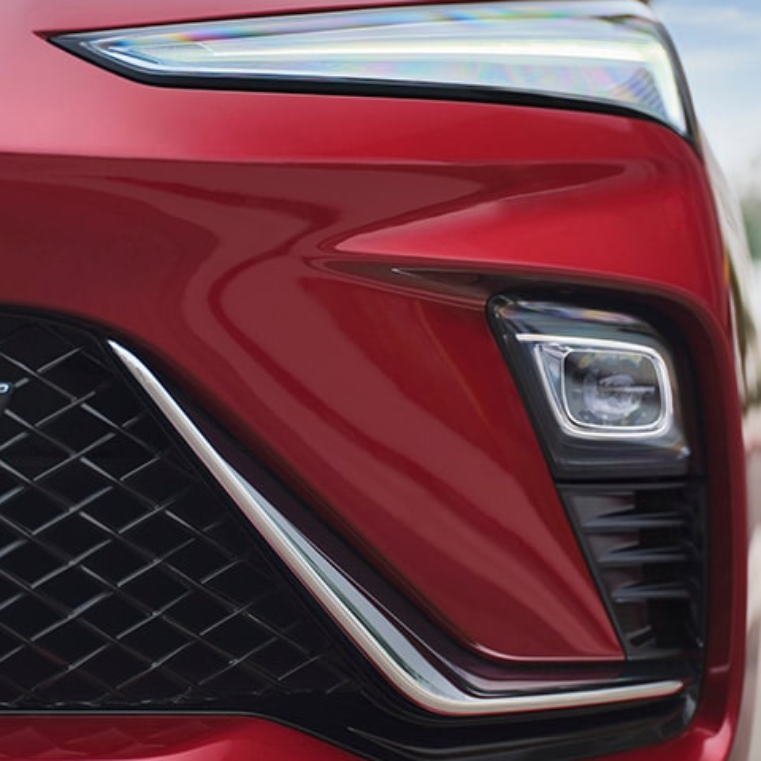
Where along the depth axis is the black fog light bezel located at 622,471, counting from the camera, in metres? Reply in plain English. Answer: I'd say 1.39 metres.
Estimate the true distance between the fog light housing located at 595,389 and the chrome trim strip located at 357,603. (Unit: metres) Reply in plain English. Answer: Best guess: 0.26 metres.
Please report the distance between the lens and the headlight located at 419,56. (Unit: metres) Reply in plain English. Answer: 1.40 metres from the camera.
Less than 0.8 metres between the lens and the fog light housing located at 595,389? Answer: No.
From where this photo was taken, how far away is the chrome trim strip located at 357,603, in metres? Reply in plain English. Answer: Depth: 1.34 metres.
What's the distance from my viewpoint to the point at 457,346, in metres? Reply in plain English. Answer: About 1.35 metres.
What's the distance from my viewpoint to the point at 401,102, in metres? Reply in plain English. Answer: Depth: 1.37 metres.
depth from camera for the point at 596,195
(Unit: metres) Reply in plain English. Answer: 1.36 metres.
